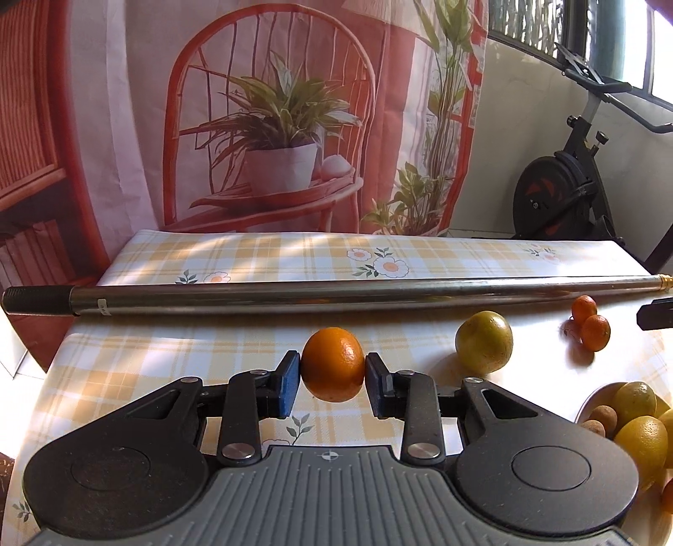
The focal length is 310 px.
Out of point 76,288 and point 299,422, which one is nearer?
point 299,422

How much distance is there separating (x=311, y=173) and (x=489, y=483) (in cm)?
56.5

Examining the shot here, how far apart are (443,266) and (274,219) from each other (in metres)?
0.33

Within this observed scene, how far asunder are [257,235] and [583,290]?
41.7 cm

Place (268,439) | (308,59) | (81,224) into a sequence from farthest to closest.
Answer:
(308,59), (81,224), (268,439)

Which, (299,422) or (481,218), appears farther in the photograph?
(481,218)

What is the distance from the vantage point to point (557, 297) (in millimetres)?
289

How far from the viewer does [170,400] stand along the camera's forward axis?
0.272 feet

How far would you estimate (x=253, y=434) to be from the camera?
0.221 feet

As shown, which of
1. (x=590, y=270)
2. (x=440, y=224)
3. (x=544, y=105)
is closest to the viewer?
(x=590, y=270)

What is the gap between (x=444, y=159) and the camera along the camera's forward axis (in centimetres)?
82.3

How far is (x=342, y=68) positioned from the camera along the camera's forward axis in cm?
46.7

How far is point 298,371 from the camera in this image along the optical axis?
137mm

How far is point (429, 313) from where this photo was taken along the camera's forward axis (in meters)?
0.28

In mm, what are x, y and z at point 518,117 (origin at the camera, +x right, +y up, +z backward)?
(891, 792, -1138)

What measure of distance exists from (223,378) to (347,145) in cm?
52.1

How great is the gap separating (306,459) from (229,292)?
0.680 feet

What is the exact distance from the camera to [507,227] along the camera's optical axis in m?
1.46

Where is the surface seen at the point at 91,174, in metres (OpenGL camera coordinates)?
(-0.315, 0.145, -0.306)

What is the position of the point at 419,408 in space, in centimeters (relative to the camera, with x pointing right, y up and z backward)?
(2.4, -3.4, -7.9)

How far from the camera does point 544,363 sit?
23.1cm

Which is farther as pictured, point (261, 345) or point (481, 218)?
point (481, 218)

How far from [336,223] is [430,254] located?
0.34 metres
